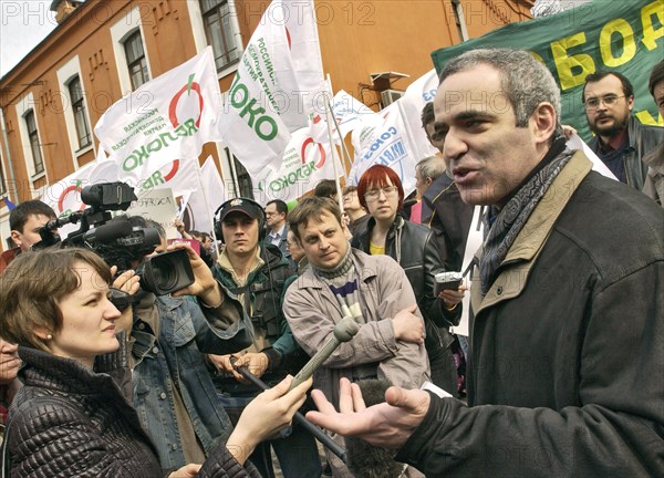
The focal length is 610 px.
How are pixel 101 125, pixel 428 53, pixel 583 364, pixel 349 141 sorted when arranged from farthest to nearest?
pixel 428 53
pixel 349 141
pixel 101 125
pixel 583 364

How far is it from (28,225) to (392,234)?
2687mm

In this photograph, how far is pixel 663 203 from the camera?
9.77 feet

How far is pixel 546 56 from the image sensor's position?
4.48m

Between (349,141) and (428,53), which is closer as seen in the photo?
(349,141)

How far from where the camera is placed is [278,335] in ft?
10.8

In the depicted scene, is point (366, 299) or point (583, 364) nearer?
point (583, 364)

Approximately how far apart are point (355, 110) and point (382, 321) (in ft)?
20.4

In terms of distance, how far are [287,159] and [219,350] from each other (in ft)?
17.0

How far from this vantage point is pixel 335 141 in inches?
370

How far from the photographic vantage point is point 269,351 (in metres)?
3.08

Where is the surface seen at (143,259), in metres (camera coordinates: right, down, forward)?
(-0.73, 0.08, 2.34)

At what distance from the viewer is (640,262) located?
3.74ft

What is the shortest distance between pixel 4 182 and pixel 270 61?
20229mm

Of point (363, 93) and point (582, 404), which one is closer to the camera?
point (582, 404)

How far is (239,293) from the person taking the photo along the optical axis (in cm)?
338

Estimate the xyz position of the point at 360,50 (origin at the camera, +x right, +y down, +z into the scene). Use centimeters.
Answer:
(62, -412, 1325)

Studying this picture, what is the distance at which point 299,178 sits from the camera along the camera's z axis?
7453 millimetres

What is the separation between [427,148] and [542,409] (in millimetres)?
5920

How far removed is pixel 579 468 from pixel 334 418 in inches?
19.1

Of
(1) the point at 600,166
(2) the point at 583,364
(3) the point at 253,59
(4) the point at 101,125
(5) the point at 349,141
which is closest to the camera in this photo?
(2) the point at 583,364

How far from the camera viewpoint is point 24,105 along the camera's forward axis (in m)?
20.3

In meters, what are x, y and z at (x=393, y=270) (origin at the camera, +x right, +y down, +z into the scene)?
(0.30, 0.16, 2.99)
